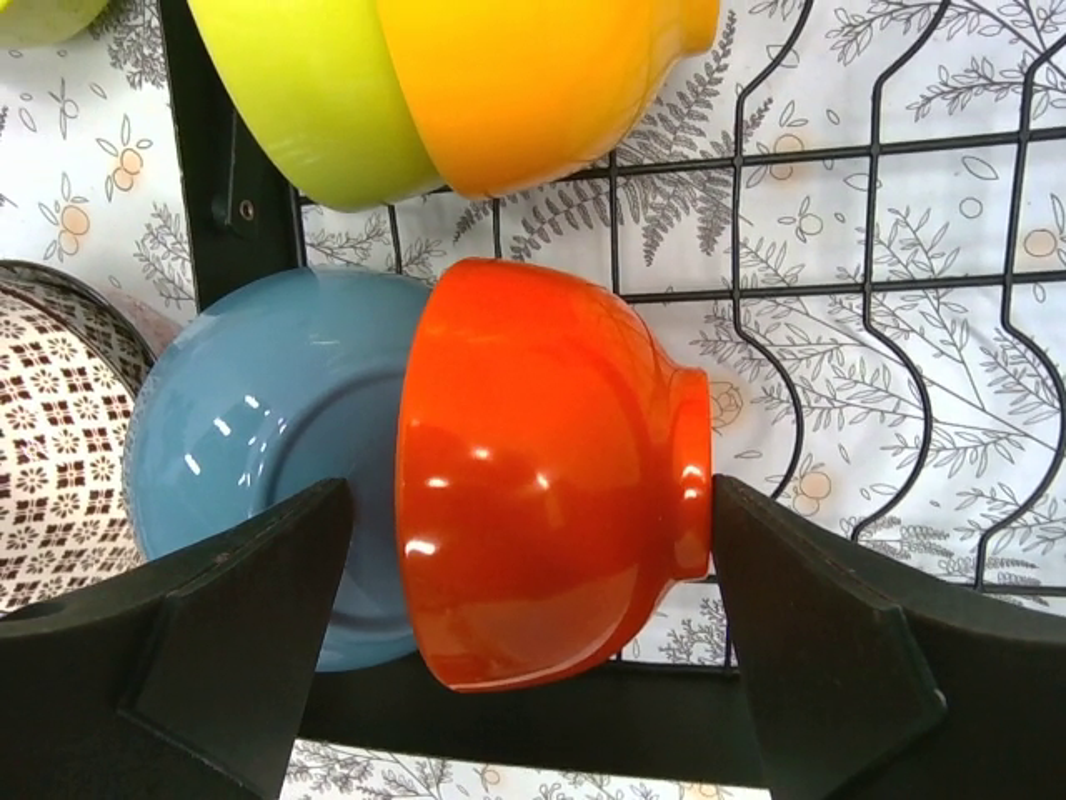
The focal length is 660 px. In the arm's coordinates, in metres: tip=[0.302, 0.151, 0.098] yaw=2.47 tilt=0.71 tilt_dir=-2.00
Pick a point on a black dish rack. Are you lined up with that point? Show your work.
Black dish rack: pixel (245, 215)
Spot straight below the gripper: (527, 491)
Error right in the image ≈ -0.085 m
Error up in the image ≈ 0.065 m
Image right, in the arm's axes = (cos(yaw), sin(yaw)) = (cos(2.47), sin(2.47)) = (-0.783, 0.622)
Image up, in the arm's axes = (-sin(yaw), cos(yaw)) = (-0.622, -0.783)
Move = error right × image right + error up × image up = -0.085 × (-0.783, 0.622) + 0.065 × (-0.622, -0.783) = (0.026, -0.104) m
Target = tip + move = (0.302, 0.151) + (0.026, -0.104) = (0.328, 0.047) m
Length of the move = √(0.026² + (-0.104)²) = 0.107 m
Lined up (within 0.02 m)? 0.107 ≥ 0.02, so no
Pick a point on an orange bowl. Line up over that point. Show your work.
Orange bowl: pixel (553, 450)
Spot straight below the gripper: (527, 491)
Error right in the image ≈ 0.009 m
Error up in the image ≈ 0.015 m
Image right, in the arm's axes = (cos(yaw), sin(yaw)) = (cos(2.47), sin(2.47)) = (-0.783, 0.622)
Image up, in the arm's axes = (-sin(yaw), cos(yaw)) = (-0.622, -0.783)
Move = error right × image right + error up × image up = 0.009 × (-0.783, 0.622) + 0.015 × (-0.622, -0.783) = (-0.016, -0.006) m
Target = tip + move = (0.302, 0.151) + (-0.016, -0.006) = (0.286, 0.145) m
Length of the move = √((-0.016)² + (-0.006)²) = 0.017 m
Lined up to begin with (within 0.02 m)? 0.017 < 0.02, so yes
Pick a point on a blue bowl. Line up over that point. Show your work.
Blue bowl: pixel (272, 399)
Spot straight below the gripper: (527, 491)
Error right in the image ≈ -0.053 m
Error up in the image ≈ 0.023 m
Image right, in the arm's axes = (cos(yaw), sin(yaw)) = (cos(2.47), sin(2.47)) = (-0.783, 0.622)
Image up, in the arm's axes = (-sin(yaw), cos(yaw)) = (-0.622, -0.783)
Move = error right × image right + error up × image up = -0.053 × (-0.783, 0.622) + 0.023 × (-0.622, -0.783) = (0.027, -0.051) m
Target = tip + move = (0.302, 0.151) + (0.027, -0.051) = (0.329, 0.100) m
Length of the move = √(0.027² + (-0.051)²) = 0.058 m
Lined up to begin with (within 0.02 m)? 0.058 ≥ 0.02, so no
